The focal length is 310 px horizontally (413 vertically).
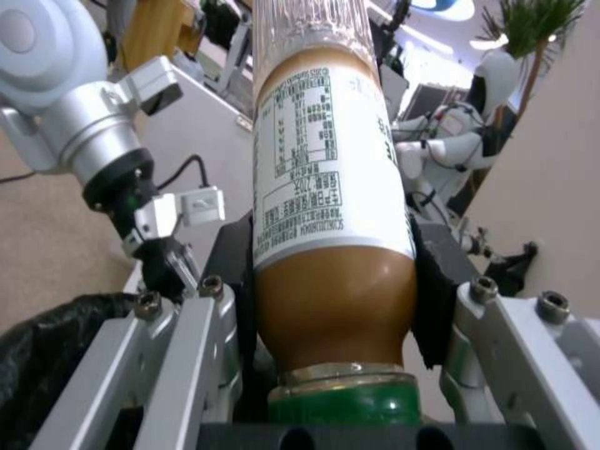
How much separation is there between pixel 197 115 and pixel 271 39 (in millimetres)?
643

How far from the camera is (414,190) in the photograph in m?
1.251

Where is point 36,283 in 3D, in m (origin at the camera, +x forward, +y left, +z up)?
(0.636, 0.554, -0.092)

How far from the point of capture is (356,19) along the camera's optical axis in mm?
134

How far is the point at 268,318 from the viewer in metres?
0.092

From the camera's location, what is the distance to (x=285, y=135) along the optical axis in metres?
0.104

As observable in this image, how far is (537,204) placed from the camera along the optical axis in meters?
1.761

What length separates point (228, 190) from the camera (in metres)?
0.772

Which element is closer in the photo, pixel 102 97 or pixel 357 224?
pixel 357 224

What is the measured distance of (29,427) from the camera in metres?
0.231

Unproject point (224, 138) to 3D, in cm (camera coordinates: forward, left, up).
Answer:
(73.3, 18.4, 15.6)

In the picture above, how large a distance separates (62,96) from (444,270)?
0.322m

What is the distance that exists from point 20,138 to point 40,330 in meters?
0.134

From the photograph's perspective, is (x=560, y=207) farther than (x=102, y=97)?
Yes

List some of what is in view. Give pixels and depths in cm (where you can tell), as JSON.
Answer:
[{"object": "green cap", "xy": [342, 402]}, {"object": "white label", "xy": [325, 163], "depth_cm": 9.7}]

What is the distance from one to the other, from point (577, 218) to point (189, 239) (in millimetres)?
1864

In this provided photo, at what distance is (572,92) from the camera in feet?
5.775

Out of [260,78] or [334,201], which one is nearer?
[334,201]
